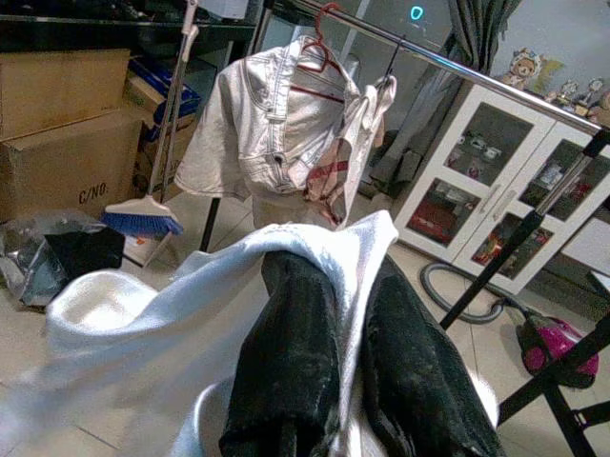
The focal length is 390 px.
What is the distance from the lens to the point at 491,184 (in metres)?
1.603

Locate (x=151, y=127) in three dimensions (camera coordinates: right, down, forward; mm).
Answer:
(-501, -314, 1246)

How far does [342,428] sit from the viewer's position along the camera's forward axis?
0.199 ft

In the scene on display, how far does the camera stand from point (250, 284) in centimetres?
10.2

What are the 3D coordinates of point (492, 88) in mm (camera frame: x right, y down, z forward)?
(360, -259, 729)

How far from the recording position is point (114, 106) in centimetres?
117.8

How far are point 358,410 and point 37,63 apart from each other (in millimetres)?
1105

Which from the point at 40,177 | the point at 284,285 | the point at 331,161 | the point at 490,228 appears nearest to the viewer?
the point at 284,285

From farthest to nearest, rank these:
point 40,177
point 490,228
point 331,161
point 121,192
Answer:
point 490,228 > point 121,192 > point 40,177 > point 331,161

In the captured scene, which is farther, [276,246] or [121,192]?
[121,192]

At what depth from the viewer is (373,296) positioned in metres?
0.072

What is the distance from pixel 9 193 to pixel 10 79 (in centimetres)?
27.2

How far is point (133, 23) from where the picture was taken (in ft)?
3.447

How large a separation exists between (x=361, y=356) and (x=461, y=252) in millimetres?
1839

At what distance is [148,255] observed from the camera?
1.230m

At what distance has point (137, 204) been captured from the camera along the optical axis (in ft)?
4.085

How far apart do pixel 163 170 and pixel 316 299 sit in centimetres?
136.2

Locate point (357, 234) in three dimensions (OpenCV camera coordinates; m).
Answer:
(0.012, 0.003, 0.087)

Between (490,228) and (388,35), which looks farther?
(490,228)

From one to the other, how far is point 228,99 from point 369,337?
0.840m

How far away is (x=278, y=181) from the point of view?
2.820 feet

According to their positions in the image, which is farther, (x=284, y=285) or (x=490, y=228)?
(x=490, y=228)

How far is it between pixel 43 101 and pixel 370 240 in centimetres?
112.2
